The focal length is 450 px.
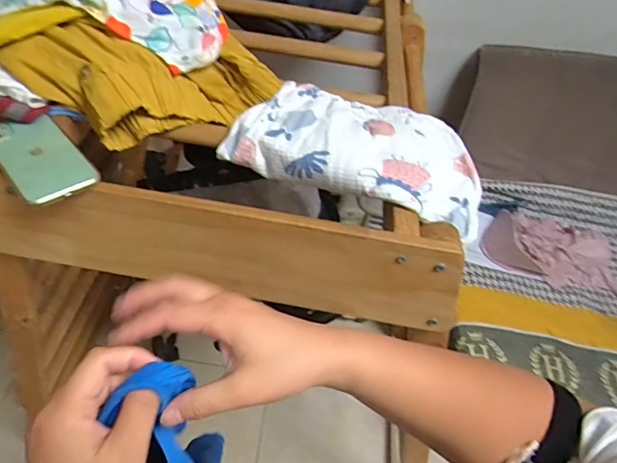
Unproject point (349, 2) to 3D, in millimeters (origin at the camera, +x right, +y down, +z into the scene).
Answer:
(86, -492, 971)

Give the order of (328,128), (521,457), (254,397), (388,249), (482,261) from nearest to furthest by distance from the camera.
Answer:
(254,397)
(521,457)
(388,249)
(328,128)
(482,261)

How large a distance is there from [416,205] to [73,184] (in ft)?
1.173

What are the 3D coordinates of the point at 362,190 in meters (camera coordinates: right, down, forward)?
(0.059, -0.045, 0.501)

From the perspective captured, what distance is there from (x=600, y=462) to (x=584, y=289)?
148.5 centimetres

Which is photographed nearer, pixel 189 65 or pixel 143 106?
pixel 143 106

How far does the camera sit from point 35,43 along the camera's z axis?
1.648 feet

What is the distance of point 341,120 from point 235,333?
34.7 cm

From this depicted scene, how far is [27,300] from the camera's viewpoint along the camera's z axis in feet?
2.201

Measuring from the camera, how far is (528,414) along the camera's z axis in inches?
12.45

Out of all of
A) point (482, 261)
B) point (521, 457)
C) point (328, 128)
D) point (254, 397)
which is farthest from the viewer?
point (482, 261)

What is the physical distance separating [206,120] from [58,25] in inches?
7.92

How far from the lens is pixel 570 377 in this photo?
49.77 inches

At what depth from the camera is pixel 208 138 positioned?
56.1 cm

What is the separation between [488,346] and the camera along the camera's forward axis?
49.86 inches

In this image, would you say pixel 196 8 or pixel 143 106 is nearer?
pixel 143 106

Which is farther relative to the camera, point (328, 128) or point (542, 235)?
point (542, 235)

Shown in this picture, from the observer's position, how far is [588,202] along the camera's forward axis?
1.735 metres

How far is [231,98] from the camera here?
0.640m

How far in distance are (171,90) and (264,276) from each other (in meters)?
0.259

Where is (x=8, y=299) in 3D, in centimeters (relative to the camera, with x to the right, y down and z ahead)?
(-45.2, 10.2, 64.8)

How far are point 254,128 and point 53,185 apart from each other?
9.10 inches

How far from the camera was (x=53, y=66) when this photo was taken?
500 millimetres
